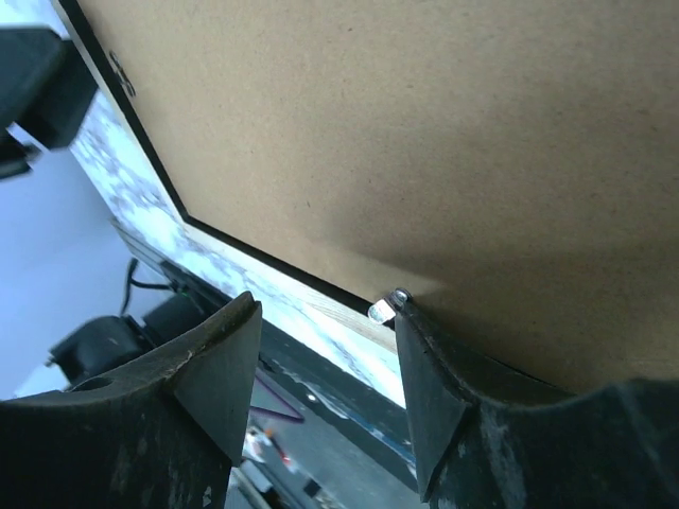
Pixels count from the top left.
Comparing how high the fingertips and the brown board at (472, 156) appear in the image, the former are lower.
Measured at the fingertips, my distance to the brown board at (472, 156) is 7.7 centimeters.
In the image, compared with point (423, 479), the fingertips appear higher.
